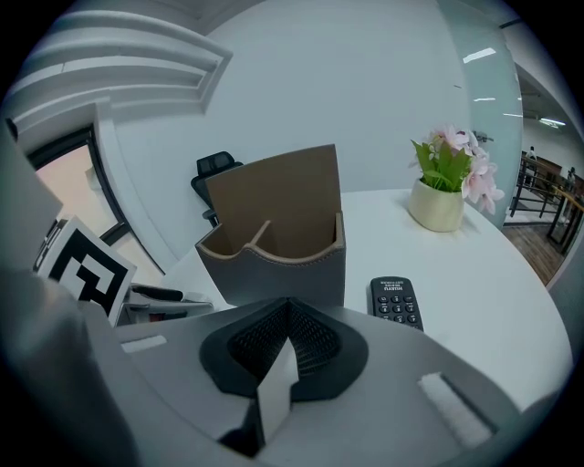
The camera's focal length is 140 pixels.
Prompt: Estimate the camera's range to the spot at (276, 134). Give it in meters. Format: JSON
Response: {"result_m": 1.010}

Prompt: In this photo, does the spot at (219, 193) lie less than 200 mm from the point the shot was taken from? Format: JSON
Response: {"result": true}

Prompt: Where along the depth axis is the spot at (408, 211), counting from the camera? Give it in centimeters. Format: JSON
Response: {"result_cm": 26.8}

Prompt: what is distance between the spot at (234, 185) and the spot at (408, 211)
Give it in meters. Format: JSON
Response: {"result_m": 0.364}

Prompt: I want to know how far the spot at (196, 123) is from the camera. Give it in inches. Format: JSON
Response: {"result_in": 38.3}

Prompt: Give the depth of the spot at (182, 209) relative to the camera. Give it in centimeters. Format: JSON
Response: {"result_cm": 96.6}

